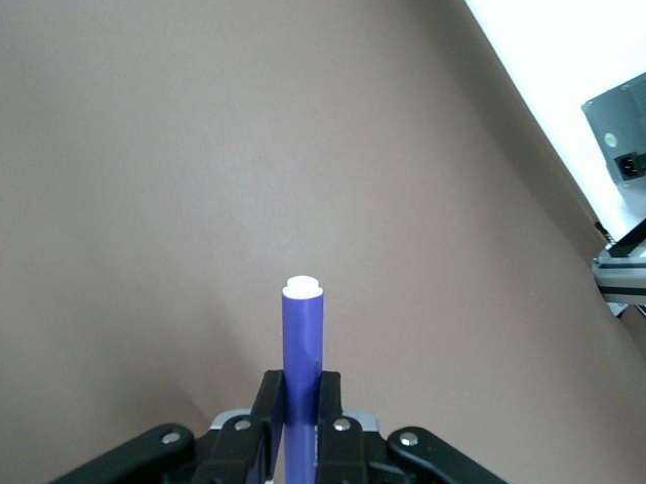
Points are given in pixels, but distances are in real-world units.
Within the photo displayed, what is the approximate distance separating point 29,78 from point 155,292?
0.213 m

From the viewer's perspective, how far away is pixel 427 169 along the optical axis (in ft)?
1.352

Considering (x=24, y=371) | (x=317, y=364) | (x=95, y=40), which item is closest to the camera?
(x=317, y=364)

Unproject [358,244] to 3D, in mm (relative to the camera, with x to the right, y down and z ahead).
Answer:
(35, 3, 391)

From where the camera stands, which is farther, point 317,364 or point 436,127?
point 436,127

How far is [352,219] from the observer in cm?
39.2

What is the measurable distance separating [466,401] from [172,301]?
305mm

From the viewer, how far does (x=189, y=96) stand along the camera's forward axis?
36.9 cm

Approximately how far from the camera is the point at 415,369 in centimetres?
39.4

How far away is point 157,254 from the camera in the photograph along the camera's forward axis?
0.353m

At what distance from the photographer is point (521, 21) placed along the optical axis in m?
0.452

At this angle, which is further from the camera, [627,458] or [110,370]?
[627,458]

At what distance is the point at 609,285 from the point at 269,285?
0.370m

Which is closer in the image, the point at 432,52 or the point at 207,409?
the point at 207,409

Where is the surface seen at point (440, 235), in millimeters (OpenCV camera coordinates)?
(121, -7, 410)

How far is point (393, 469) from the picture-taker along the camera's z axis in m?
0.105

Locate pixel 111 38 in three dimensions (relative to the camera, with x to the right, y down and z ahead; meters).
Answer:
(-0.191, -0.183, 0.358)

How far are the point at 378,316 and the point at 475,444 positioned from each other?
169mm

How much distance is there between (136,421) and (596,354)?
47.9cm

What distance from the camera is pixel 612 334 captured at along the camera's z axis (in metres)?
0.445

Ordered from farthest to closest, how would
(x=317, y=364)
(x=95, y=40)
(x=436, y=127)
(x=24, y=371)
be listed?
1. (x=436, y=127)
2. (x=95, y=40)
3. (x=24, y=371)
4. (x=317, y=364)

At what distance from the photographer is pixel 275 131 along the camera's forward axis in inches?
15.07

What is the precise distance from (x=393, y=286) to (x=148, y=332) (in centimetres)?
23.1
